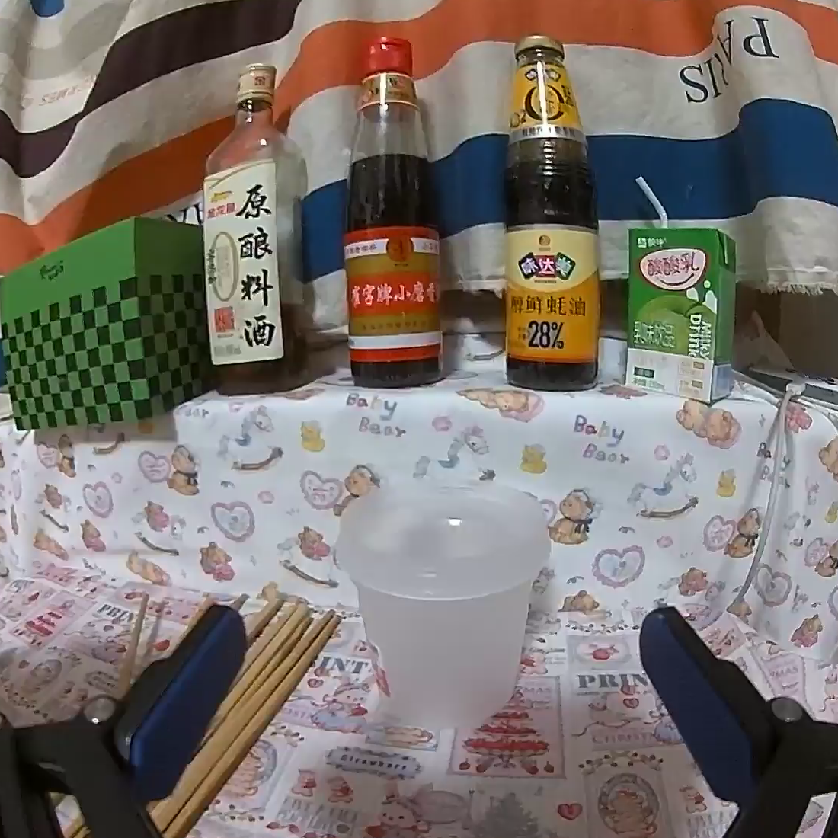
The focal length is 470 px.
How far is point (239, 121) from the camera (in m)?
0.241
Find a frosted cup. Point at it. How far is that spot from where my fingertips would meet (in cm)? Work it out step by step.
Where the fingertips would meet: pixel (448, 602), depth ≈ 12.9 cm
Frosted cup: pixel (440, 563), depth ≈ 17.3 cm
Forward = object depth − fingertip depth = 17.3 − 12.9 = 4.4 cm
Right of the fingertips ≈ -0.2 cm
Down from the fingertips ≈ -0.3 cm
Straight-line distance = √(forward² + right² + down²) = √(4.4² + (-0.2)² + (-0.3)²) = 4.4 cm
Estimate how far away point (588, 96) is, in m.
0.232
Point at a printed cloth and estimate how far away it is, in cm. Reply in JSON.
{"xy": [559, 824], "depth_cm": 14.9}
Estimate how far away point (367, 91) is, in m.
0.230
